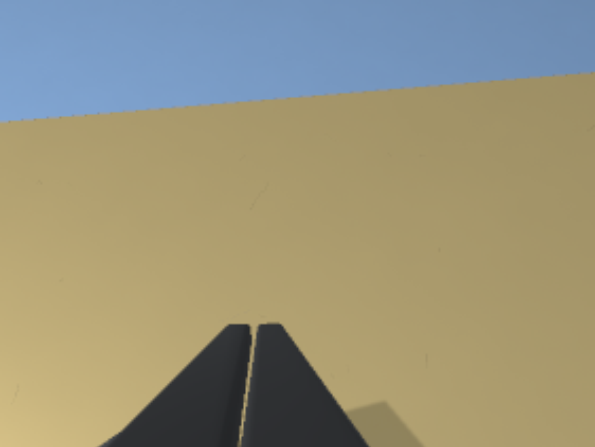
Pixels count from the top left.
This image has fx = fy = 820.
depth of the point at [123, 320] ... 15.2 inches
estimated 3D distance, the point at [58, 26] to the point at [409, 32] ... 25.6 inches
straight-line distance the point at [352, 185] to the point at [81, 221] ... 5.4 inches
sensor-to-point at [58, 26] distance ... 61.2 inches
